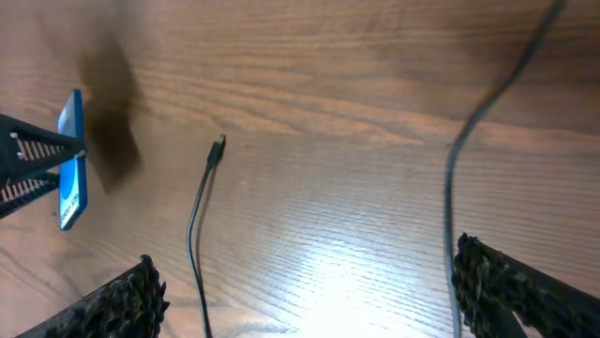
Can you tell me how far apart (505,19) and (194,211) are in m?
0.317

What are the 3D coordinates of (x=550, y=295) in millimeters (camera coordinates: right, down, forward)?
(51, 26, 61)

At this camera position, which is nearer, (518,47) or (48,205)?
(518,47)

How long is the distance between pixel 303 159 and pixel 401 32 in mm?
132

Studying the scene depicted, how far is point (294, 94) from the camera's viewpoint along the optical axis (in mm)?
280

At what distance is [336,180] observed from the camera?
264 mm

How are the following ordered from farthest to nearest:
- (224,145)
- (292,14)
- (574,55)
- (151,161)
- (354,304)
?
(151,161) → (224,145) → (292,14) → (354,304) → (574,55)

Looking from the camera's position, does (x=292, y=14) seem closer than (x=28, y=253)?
Yes

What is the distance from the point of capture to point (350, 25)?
10.22 inches

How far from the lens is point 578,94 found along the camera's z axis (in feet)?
0.646

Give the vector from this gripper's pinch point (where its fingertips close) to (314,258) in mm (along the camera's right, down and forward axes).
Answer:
(16, 46, 177)

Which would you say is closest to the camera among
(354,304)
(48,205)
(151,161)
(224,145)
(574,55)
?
(574,55)

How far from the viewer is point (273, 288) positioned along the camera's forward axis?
28.8 centimetres

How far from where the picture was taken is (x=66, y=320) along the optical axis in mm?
62

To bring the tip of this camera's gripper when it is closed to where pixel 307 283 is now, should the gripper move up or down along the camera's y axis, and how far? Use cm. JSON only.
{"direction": "down", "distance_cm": 6.9}

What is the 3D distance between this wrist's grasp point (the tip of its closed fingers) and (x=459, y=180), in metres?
0.179

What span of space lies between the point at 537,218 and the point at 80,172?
402mm

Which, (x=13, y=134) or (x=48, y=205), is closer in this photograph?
(x=13, y=134)

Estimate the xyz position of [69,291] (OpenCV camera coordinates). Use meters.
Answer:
(-0.319, 0.174, 0.423)

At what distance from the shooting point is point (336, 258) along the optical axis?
0.263m

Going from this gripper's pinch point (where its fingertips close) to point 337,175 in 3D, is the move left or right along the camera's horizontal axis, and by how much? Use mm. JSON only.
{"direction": "right", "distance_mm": 35}

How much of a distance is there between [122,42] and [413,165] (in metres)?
0.376

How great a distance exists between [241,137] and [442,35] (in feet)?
0.642

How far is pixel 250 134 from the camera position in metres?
0.300

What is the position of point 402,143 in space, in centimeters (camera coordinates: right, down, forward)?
(8.4, -1.9, 24.1)

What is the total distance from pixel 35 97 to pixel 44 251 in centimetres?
23.4

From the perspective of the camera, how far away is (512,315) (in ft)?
0.217
